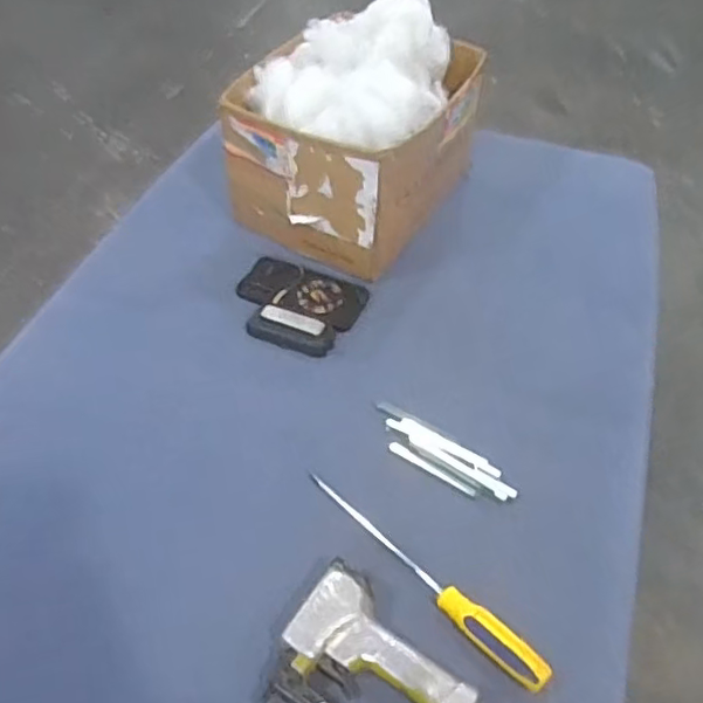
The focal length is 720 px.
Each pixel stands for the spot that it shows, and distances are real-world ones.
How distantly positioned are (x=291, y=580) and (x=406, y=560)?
0.11 m

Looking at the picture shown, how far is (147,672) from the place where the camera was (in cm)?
62.3

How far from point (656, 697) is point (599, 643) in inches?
31.88

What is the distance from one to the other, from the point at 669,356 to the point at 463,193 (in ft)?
3.19

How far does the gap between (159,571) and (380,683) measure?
234 millimetres

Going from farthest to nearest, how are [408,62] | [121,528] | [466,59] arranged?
1. [466,59]
2. [408,62]
3. [121,528]

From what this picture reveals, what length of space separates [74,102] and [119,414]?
7.056 feet

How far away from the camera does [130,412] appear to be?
2.650 feet

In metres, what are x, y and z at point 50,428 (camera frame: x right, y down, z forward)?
(-0.336, 0.086, 0.785)

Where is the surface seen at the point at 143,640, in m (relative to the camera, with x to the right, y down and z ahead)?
(-0.191, 0.265, 0.643)

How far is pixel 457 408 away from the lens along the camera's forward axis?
82.1 centimetres

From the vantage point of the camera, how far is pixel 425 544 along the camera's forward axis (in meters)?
0.72

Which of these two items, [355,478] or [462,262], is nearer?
[355,478]

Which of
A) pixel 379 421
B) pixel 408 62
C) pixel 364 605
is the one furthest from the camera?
pixel 408 62

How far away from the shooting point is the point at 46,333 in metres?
0.89

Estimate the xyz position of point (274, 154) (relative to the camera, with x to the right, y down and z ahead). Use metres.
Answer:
(-0.096, -0.243, 0.892)

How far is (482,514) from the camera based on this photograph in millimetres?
742

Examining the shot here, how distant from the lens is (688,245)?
2.23 meters

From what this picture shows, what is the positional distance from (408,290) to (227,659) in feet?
1.65

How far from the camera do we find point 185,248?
1.00 metres

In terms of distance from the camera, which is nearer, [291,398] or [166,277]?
[291,398]

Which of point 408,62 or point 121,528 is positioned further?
point 408,62

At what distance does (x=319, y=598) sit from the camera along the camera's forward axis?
2.093 feet
